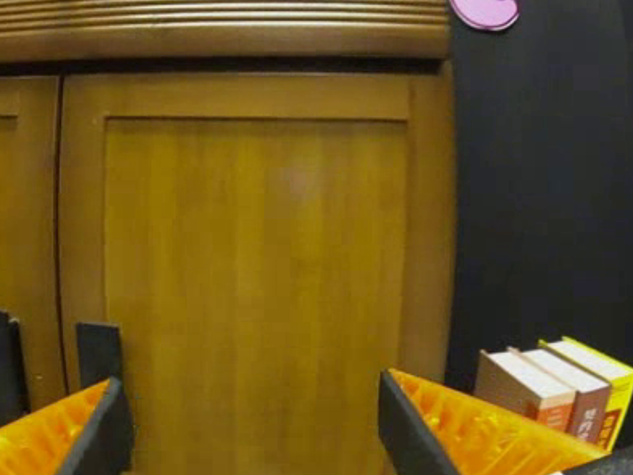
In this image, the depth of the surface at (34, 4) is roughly 30.5 cm.
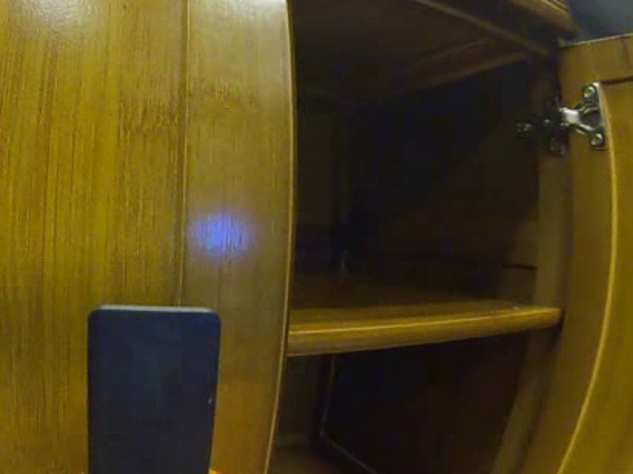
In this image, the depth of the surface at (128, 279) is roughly 15.9 cm.
